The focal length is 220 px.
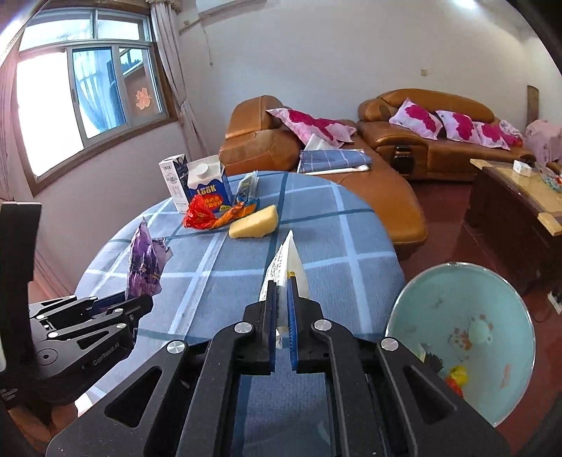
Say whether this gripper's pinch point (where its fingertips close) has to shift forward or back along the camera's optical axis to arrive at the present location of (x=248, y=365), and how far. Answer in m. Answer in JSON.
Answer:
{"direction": "back", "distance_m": 0.064}

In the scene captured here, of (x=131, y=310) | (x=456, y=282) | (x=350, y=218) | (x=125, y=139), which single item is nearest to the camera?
(x=131, y=310)

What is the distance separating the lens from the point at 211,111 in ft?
7.557

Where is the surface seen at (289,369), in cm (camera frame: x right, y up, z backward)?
(1.0, -11.5, -15.4)

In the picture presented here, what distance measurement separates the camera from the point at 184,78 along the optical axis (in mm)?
2037

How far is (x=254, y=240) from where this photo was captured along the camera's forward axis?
0.330 meters

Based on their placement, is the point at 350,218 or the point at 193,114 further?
the point at 193,114

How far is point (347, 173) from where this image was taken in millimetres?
985

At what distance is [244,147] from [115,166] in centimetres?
111.9

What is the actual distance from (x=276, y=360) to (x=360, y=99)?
2651 millimetres

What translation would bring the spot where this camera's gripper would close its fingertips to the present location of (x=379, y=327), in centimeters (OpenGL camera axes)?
(9.3, -5.3, -4.3)

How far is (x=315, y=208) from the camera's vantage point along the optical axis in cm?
36.2

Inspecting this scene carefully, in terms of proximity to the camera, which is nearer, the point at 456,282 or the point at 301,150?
the point at 456,282

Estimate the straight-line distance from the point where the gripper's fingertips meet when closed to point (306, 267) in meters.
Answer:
0.132

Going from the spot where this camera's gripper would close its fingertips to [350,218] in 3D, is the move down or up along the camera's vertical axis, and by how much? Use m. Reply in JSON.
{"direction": "up", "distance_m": 0.055}

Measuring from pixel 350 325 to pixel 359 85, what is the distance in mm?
2624

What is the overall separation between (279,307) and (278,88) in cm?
259.9

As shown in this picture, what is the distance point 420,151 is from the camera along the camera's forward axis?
1403mm

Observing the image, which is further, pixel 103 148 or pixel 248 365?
pixel 103 148

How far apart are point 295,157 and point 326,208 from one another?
955mm

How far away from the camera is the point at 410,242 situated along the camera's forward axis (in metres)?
0.703

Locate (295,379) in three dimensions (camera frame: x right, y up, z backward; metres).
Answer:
(0.014, -0.120, -0.146)

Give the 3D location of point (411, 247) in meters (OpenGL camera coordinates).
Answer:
(0.511, -0.064, -0.719)

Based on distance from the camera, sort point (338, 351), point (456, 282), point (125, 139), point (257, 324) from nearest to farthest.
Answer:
point (338, 351) < point (257, 324) < point (456, 282) < point (125, 139)

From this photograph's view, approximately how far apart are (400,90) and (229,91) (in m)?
1.975

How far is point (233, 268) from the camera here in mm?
287

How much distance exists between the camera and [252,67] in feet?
6.470
